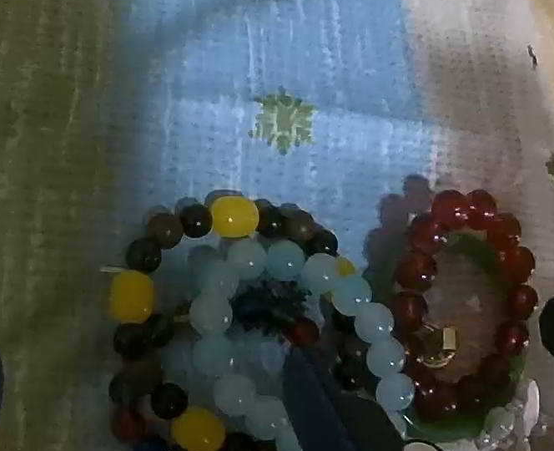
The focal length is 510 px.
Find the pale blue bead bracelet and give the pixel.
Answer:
[288,321]

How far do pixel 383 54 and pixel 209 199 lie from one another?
0.091 meters

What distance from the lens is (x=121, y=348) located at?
0.410 ft

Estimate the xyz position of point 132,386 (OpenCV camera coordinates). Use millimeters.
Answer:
(-37, 42, 126)

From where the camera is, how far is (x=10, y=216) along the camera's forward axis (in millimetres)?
128

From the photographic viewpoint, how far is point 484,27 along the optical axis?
0.212 m

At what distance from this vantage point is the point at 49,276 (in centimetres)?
12.9

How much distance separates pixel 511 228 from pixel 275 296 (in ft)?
0.294

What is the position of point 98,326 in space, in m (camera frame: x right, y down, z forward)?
(-0.047, 0.028, 0.131)

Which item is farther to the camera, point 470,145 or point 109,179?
point 470,145

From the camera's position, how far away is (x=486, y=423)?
0.158 meters

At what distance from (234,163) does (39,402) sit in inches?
3.53

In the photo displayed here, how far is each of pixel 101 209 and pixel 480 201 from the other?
12.4cm

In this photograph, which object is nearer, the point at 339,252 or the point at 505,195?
the point at 339,252

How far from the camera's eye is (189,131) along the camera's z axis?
15.2 centimetres

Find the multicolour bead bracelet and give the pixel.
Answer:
(167,334)

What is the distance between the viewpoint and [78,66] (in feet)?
0.480

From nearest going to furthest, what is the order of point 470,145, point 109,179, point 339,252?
point 109,179, point 339,252, point 470,145

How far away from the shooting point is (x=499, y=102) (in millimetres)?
204
